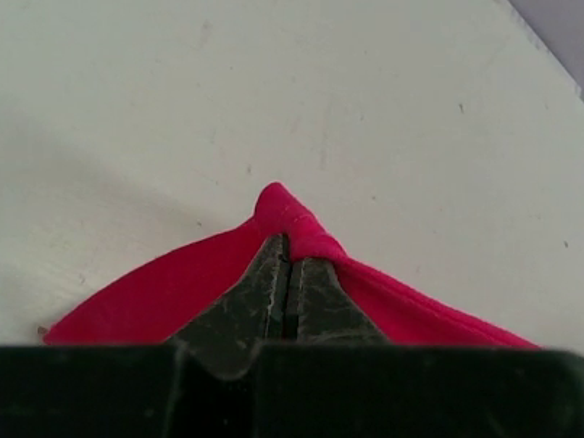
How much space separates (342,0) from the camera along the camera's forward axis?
0.456 meters

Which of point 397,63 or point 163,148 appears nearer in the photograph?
point 163,148

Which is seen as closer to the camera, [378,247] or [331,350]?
[331,350]

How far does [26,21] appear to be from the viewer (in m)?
0.299

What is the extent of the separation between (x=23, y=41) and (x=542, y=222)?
0.504 meters

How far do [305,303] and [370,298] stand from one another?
0.031 m

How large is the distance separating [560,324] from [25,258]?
19.72 inches

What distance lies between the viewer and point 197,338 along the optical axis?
84 millimetres

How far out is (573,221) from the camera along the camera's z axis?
626mm

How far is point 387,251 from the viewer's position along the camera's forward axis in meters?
0.433

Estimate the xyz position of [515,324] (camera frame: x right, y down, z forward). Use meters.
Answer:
(0.206, 0.097, 0.519)

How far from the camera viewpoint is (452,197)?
19.53 inches

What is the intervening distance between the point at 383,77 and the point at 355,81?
36 millimetres

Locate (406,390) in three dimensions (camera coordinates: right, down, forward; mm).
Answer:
(7, 10, 33)

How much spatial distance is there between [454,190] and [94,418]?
493 millimetres

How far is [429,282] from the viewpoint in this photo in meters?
0.457

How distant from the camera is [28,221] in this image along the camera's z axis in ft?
0.928

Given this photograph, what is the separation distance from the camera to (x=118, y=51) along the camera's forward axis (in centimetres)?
32.7

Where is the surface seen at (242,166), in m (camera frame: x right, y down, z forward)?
(-0.031, -0.034, 0.366)

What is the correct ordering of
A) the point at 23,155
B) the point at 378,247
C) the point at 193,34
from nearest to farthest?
the point at 23,155 < the point at 193,34 < the point at 378,247

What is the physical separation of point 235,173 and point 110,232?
3.51 inches

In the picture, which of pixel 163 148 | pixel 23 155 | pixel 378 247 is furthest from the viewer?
pixel 378 247

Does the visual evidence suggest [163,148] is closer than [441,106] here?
Yes
